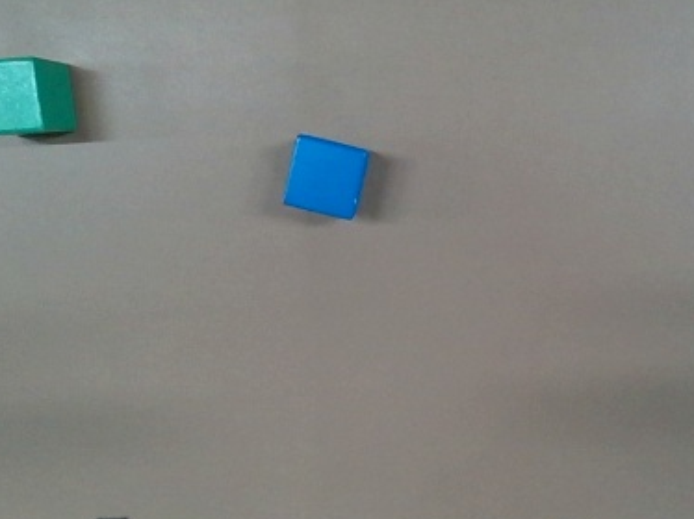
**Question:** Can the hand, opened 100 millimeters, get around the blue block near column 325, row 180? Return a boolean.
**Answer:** true

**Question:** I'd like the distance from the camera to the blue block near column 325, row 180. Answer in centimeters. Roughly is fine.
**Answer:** 47 centimeters

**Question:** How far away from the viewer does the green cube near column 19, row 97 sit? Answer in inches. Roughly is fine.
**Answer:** 19 inches

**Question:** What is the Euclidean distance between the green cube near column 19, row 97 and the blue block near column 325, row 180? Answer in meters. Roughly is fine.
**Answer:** 0.22 meters

